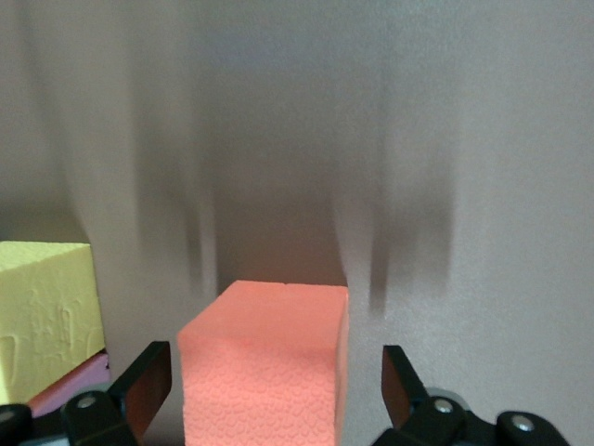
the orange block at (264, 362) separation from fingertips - 48 mm
